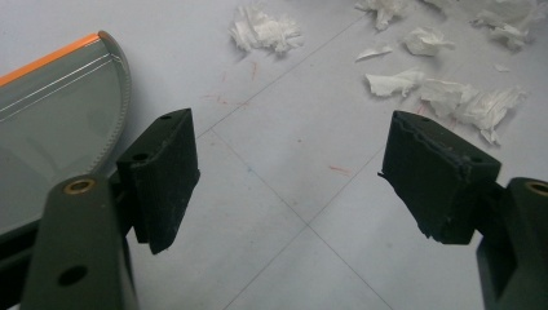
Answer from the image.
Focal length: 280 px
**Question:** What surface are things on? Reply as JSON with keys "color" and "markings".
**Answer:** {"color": "white", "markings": "thin straight lines and a few small colored marks"}

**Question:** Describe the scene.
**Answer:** Two black gripper fingers reach over a white surface marked with thin lines and a few small colored marks. Crumpled, torn white paper lies scattered toward the top and right. At the left is part of a grey object with an orange edge, which looks like a dustpan.

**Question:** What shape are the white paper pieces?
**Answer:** Irregular, crumpled clumps

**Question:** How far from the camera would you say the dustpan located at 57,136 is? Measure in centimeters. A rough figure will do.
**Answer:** Approximately 19 cm.

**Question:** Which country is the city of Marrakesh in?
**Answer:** Morocco

